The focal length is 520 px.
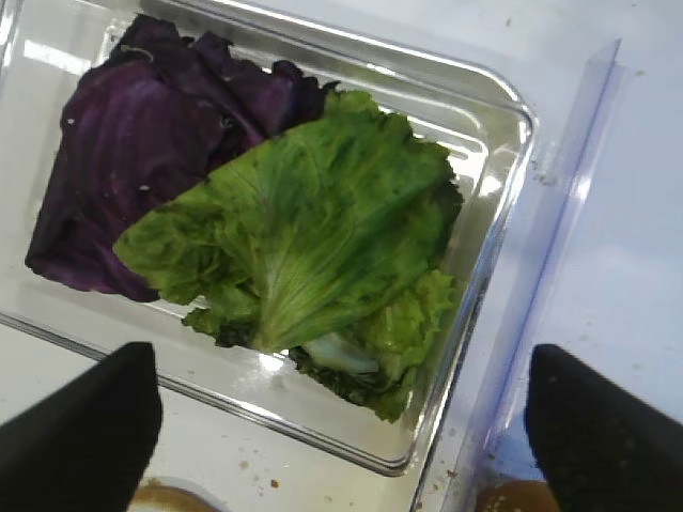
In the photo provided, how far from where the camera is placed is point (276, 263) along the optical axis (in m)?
0.199

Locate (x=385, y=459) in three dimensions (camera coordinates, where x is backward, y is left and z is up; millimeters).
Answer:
(-238, -20, -91)

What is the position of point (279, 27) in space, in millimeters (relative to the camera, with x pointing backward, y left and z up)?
(-220, 26, 97)

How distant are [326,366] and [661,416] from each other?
0.468 ft

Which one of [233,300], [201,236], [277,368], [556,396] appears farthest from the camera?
[277,368]

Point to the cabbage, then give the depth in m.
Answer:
[127, 138], 0.196 m

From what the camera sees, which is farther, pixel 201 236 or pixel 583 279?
pixel 583 279

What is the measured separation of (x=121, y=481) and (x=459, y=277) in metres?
0.153

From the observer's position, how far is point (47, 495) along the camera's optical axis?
7.9 centimetres

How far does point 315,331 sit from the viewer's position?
20.7cm

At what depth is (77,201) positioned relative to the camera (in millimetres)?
215

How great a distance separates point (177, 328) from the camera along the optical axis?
0.242 m

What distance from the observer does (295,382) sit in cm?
23.8

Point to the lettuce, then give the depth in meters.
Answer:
(309, 229), 0.193 meters

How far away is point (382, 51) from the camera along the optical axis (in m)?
0.215

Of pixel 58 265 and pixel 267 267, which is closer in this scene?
pixel 267 267

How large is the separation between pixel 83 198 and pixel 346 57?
0.121m

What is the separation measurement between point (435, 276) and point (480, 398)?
0.064 metres

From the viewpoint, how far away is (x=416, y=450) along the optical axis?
236mm
